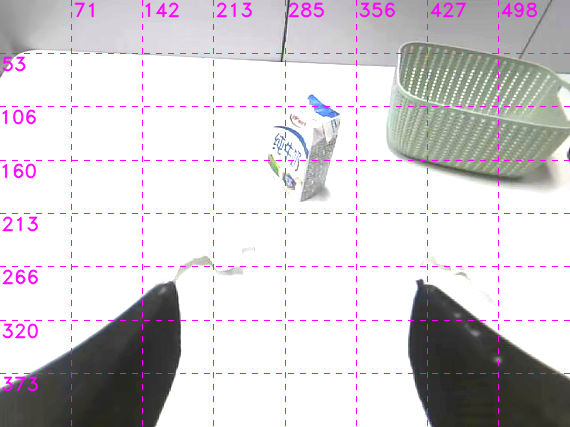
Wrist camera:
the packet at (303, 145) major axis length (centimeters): 11.3
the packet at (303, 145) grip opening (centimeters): 7.1
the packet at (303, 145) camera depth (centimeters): 42.7
